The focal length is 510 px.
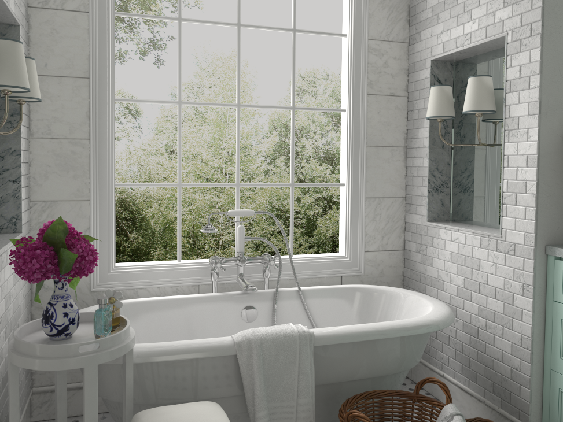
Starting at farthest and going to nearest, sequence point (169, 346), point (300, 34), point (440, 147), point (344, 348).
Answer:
1. point (300, 34)
2. point (440, 147)
3. point (344, 348)
4. point (169, 346)

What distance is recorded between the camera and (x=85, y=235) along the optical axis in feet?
6.52

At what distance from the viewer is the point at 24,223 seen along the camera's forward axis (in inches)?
110

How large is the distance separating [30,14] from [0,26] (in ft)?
1.09

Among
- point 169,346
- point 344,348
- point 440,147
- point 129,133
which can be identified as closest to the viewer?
point 169,346

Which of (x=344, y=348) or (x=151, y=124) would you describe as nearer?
(x=344, y=348)

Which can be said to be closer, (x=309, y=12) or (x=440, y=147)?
(x=440, y=147)

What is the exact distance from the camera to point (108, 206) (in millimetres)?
3101

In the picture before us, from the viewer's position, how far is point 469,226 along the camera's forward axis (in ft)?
10.5

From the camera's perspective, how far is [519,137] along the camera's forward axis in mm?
2678

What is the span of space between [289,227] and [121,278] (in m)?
5.85

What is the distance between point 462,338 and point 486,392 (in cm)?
33

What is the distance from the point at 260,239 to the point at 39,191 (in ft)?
4.40

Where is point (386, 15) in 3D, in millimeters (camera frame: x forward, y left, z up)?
(3568, -740, 1383)

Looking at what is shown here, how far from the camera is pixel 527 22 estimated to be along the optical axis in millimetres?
2600

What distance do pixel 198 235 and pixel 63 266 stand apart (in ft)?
21.7

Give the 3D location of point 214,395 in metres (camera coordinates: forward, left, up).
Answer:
(2.36, 0.30, -0.83)

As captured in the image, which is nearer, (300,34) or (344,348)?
(344,348)

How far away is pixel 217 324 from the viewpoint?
3065 millimetres

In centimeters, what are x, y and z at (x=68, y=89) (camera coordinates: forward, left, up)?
(297, 125, 72)

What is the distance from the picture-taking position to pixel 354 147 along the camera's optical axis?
358 cm

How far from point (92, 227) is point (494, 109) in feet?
7.98

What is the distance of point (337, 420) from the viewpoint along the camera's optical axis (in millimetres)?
2660
